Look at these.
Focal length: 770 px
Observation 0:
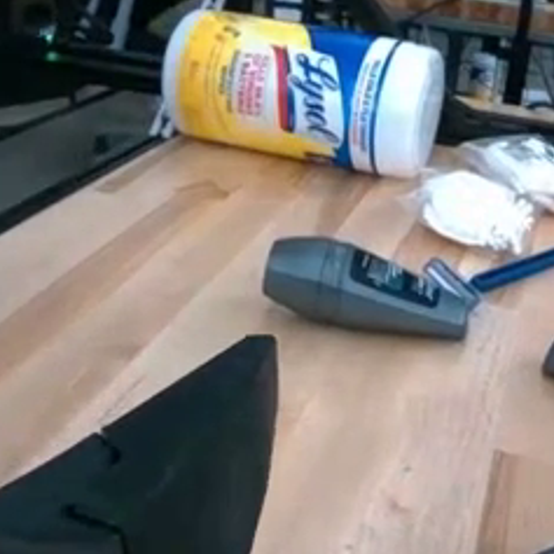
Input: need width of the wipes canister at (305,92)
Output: 3.9 inches
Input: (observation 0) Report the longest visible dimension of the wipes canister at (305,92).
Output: 8.7 inches
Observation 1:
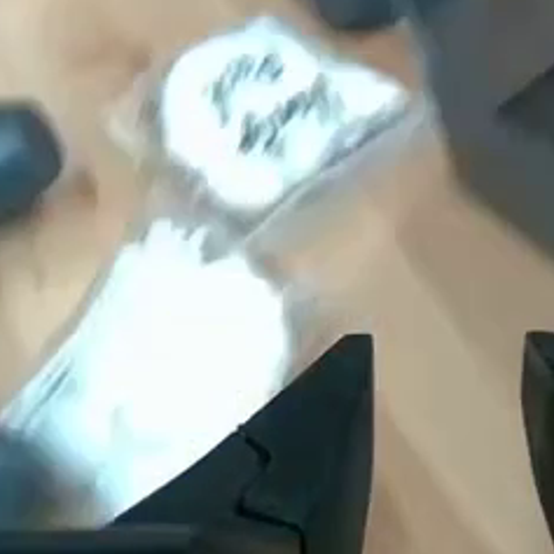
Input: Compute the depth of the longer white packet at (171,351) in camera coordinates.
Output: 8.9 inches
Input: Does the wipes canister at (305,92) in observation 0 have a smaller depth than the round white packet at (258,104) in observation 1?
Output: no
